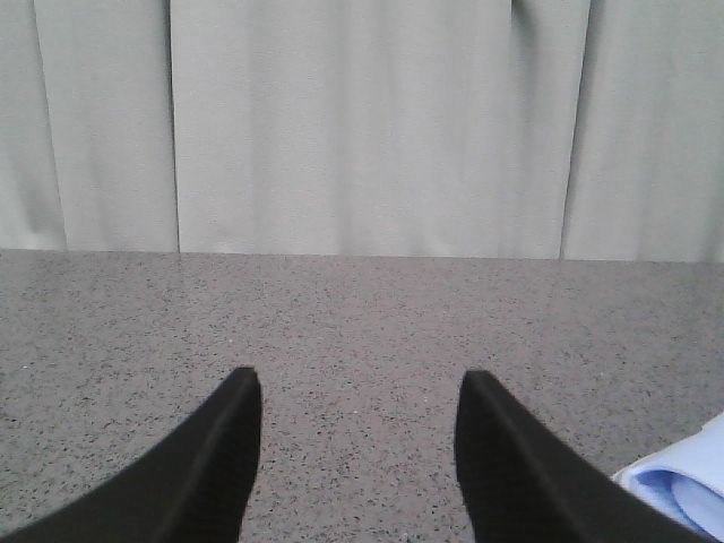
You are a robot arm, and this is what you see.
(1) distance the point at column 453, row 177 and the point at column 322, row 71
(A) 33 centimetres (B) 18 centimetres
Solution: B
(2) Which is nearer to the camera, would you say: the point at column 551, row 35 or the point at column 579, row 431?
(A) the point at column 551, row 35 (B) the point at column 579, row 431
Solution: B
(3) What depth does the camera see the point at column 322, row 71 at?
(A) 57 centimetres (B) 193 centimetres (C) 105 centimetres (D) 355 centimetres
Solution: A
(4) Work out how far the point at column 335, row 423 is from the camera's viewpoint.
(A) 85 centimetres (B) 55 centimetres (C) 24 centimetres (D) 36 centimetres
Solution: D
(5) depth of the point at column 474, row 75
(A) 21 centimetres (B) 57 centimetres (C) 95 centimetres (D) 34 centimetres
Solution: B
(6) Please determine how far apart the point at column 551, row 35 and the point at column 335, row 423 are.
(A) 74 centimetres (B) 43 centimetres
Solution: B
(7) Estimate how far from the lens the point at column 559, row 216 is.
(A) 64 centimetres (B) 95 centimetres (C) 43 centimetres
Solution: A
